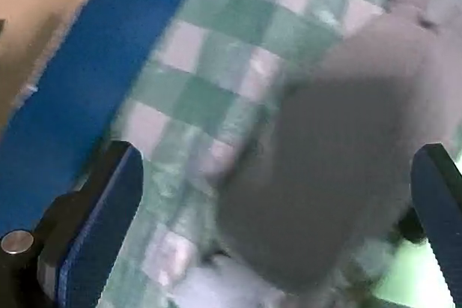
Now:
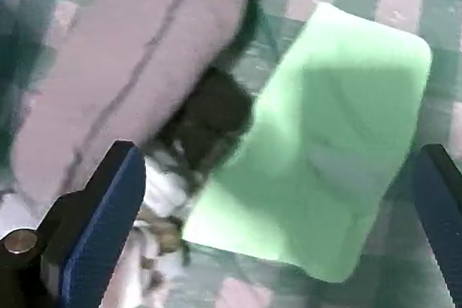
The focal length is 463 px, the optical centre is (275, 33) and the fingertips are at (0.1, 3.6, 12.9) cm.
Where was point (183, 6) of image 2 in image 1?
[423, 90]
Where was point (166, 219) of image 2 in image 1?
[371, 281]
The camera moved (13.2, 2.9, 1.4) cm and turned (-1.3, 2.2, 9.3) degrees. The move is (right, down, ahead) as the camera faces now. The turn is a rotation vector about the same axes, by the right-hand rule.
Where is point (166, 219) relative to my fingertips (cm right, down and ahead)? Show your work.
In image 1: (371, 281)
Lens distortion: too large to triangulate
Estimated depth ≈ 25.8 cm
Right of the camera ≈ -6.6 cm
Down from the camera ≈ 11.3 cm
From the fingertips = (right, down, depth) - fingertips = (-6.6, 11.3, 25.8) - (0.1, 3.6, 12.9) = (-6.7, 7.7, 12.9) cm
Would the fingertips close on that exact spot? no
